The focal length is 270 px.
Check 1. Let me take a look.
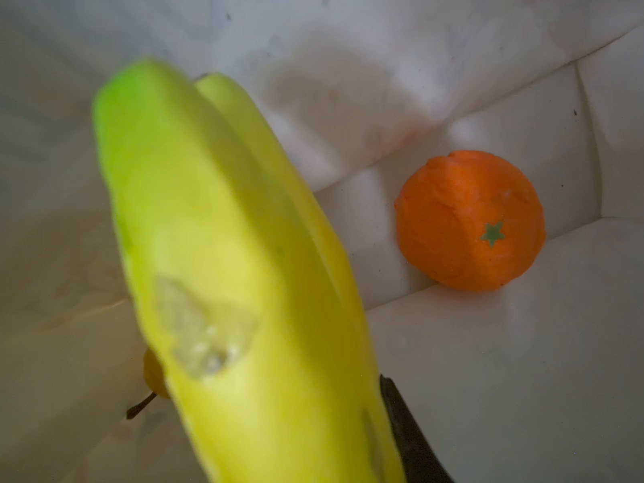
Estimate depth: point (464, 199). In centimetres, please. About 12.4 cm
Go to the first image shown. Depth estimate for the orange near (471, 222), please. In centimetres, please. About 12.4 cm
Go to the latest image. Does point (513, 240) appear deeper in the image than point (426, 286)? Nope
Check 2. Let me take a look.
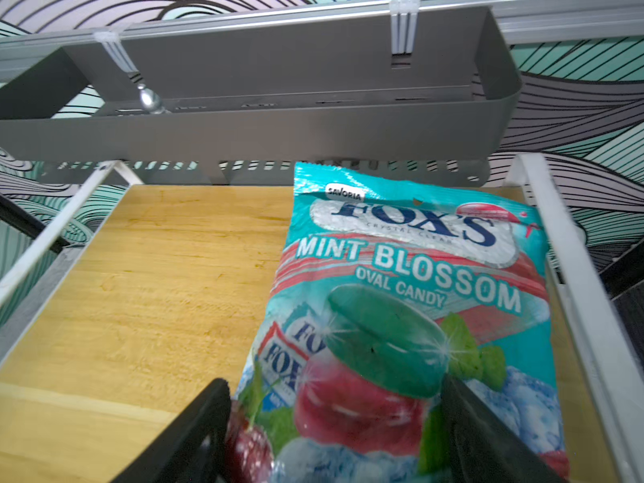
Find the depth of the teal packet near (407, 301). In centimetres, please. About 9.7 cm
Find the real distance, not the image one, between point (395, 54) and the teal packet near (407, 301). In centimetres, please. About 22.5 cm
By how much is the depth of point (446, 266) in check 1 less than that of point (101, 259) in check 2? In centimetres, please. 4.9 cm
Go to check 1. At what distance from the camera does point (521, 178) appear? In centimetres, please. About 12.5 cm
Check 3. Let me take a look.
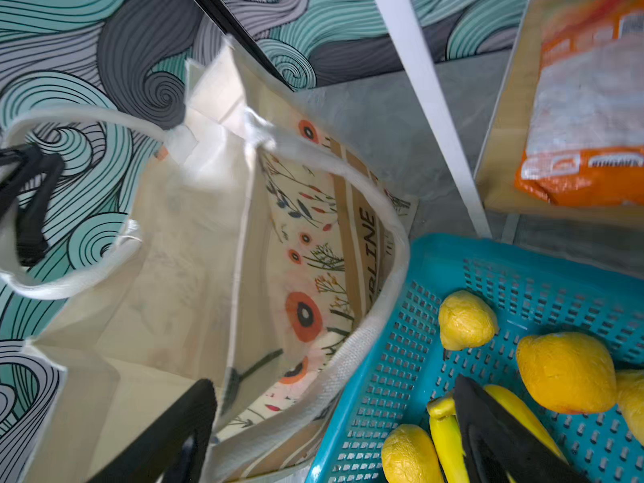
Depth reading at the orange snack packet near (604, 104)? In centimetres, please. About 14.7 cm
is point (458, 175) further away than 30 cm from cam Nope
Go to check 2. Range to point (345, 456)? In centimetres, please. About 6.9 cm
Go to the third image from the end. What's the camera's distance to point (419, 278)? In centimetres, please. About 17.8 cm
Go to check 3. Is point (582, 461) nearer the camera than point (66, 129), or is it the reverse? Point (582, 461)
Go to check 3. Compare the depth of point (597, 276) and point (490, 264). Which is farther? Point (490, 264)
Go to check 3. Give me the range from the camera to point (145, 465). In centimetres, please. About 6.3 cm
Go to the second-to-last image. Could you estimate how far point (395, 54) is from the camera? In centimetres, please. About 23.5 cm
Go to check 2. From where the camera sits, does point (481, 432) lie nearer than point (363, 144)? Yep
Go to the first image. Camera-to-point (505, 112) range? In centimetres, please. About 16.6 cm
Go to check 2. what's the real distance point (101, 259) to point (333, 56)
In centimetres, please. About 23.9 cm
